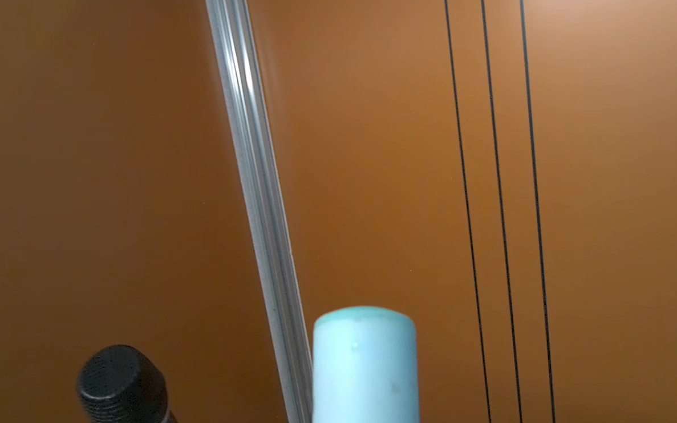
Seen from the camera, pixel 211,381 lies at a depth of 57.1 cm.
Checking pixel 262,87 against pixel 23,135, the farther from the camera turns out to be pixel 262,87.
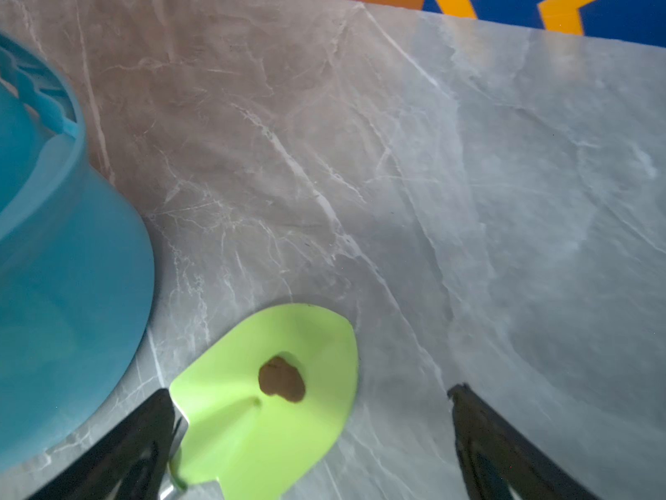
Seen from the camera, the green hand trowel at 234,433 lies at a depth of 14.2 cm.
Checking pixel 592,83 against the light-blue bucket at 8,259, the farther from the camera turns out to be pixel 592,83.
